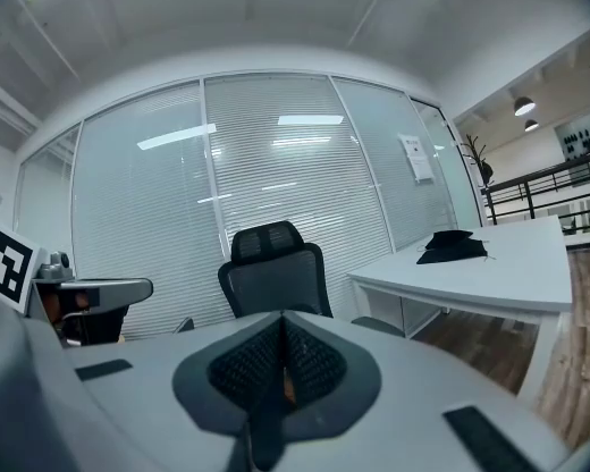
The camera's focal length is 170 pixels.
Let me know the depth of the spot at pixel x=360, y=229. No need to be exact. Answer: 1.13 metres
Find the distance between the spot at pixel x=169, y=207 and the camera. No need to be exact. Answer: 0.82 metres
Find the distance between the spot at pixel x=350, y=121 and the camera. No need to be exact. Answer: 1.21 metres
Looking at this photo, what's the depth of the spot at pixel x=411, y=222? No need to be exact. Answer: 1.28 metres
